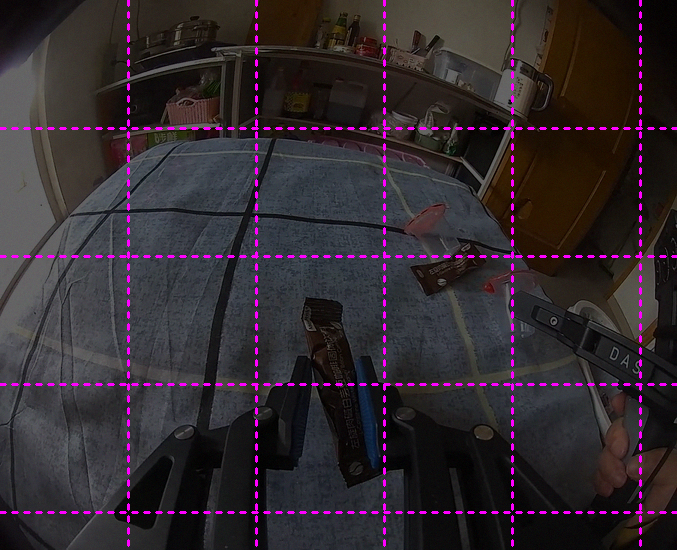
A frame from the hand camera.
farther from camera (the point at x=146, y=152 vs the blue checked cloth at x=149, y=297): point at x=146, y=152
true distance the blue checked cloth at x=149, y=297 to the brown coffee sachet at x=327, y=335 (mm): 127
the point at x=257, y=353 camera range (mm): 141
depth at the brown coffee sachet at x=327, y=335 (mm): 125
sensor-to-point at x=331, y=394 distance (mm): 104
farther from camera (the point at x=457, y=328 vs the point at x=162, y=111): point at x=162, y=111
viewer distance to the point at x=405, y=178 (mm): 341
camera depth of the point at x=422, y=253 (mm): 229
